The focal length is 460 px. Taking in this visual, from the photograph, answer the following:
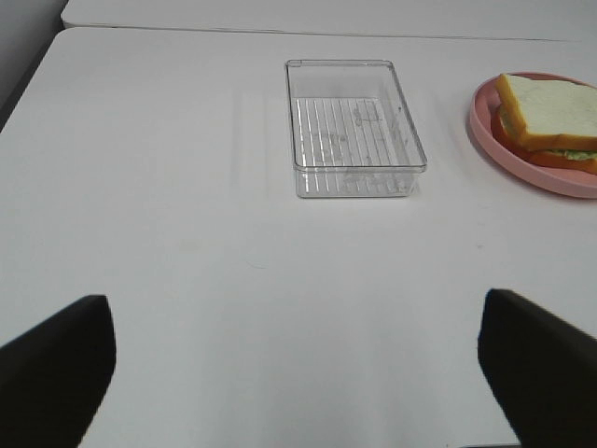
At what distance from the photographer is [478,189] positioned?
0.497 m

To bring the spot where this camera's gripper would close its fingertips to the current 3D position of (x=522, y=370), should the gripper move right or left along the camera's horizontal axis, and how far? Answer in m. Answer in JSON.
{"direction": "right", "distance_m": 0.050}

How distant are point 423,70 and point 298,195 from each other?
0.978 ft

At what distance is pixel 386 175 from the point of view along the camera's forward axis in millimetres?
458

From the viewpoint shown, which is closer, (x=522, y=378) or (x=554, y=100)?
(x=522, y=378)

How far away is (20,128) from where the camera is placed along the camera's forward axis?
0.516m

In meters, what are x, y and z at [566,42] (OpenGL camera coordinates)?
(0.416, 0.248, -0.716)

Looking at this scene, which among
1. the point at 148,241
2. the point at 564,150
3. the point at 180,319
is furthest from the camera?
the point at 564,150

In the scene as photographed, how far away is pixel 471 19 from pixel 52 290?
708 millimetres

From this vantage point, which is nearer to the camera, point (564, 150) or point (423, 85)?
point (564, 150)

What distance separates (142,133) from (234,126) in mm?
104

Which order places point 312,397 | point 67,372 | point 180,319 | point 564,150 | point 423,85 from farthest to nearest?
point 423,85 → point 564,150 → point 180,319 → point 312,397 → point 67,372

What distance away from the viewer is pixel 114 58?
0.616 m

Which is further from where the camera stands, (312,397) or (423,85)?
(423,85)

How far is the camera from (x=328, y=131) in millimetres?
547

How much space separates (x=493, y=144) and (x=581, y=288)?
172mm

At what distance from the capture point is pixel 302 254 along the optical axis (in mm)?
427

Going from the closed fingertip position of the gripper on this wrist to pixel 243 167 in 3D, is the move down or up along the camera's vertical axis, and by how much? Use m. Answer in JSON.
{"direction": "up", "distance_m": 0.071}

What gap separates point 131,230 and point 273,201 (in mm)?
139

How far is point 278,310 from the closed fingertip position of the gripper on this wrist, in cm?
27.3

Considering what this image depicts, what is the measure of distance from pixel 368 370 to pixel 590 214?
0.302 m

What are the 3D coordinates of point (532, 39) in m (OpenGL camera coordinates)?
(0.363, 0.253, -0.717)

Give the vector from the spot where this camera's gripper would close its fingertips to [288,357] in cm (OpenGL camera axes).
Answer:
(-0.6, -8.8, -24.0)

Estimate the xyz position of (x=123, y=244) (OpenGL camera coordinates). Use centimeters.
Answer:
(-15.8, -3.7, -42.2)

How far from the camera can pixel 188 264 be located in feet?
1.352

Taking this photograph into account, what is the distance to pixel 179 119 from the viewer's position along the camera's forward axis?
1.782 feet

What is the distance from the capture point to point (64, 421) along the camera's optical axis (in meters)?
0.097
